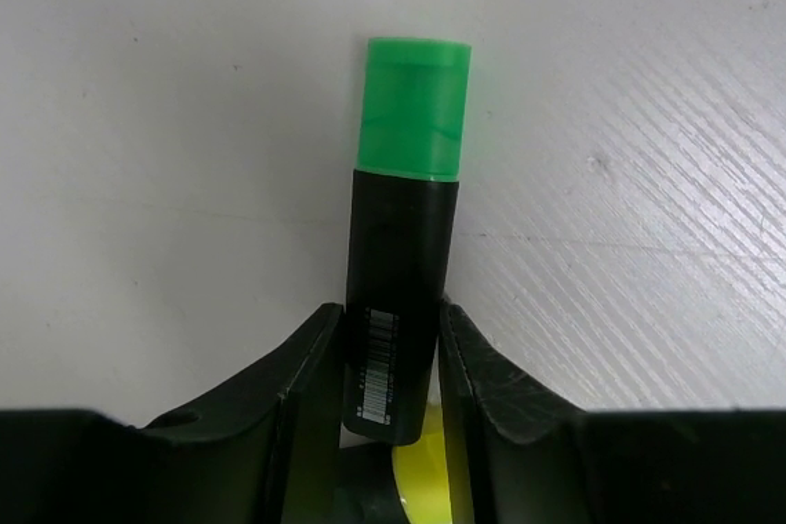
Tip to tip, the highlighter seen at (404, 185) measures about 10 centimeters.
